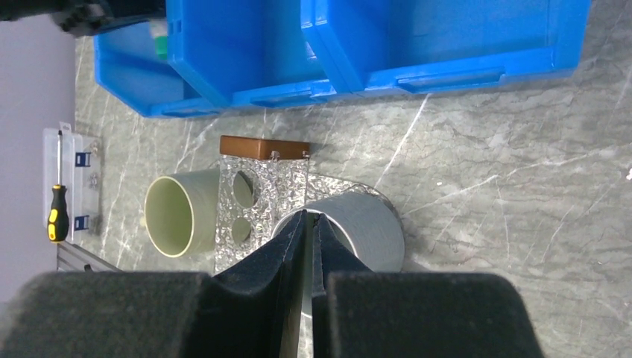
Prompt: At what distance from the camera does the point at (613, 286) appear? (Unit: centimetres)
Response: 23.2 cm

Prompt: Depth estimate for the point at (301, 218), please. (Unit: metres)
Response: 0.135 m

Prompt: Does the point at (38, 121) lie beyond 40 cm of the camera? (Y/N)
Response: Y

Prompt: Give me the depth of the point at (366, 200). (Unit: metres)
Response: 0.301 m

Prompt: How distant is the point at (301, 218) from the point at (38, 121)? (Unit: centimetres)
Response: 77.8 cm

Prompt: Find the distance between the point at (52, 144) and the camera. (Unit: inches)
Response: 23.8 in

